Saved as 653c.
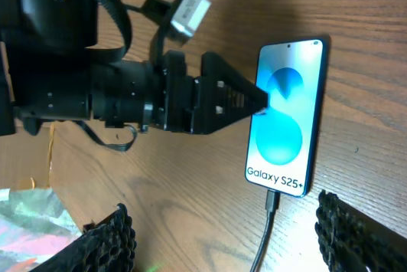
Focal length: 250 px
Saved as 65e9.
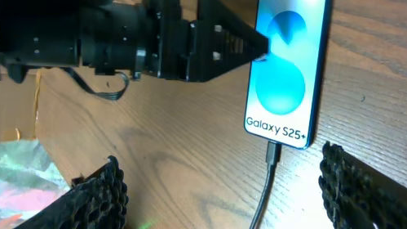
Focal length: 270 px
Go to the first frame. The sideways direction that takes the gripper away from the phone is left.
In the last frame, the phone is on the right.
